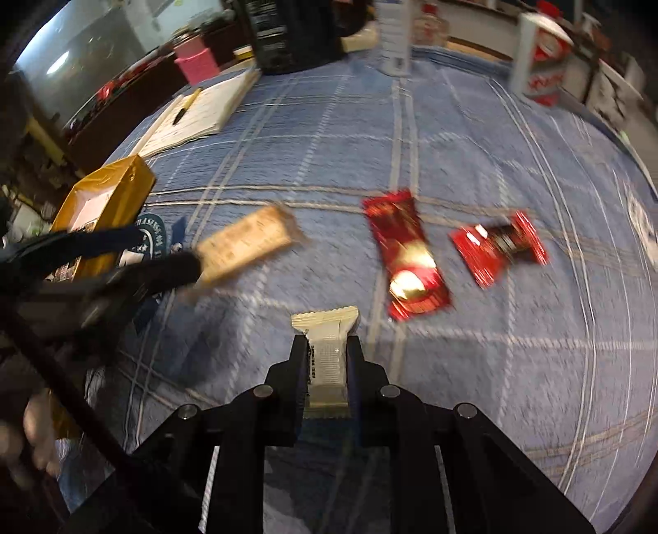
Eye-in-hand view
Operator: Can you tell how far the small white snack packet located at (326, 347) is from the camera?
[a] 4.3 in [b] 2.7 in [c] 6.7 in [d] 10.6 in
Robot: [a] 4.3 in
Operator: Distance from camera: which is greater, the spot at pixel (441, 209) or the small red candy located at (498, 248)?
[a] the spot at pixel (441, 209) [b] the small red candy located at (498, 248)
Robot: [a] the spot at pixel (441, 209)
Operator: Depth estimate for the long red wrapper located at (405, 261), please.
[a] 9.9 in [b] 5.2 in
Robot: [b] 5.2 in
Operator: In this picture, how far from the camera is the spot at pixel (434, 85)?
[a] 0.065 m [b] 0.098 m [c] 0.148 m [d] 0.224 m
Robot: [d] 0.224 m
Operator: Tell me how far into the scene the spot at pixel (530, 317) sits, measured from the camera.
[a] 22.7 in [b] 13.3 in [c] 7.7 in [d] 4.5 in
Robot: [d] 4.5 in
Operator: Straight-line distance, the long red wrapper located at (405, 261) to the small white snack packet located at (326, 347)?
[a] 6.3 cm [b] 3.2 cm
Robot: [a] 6.3 cm
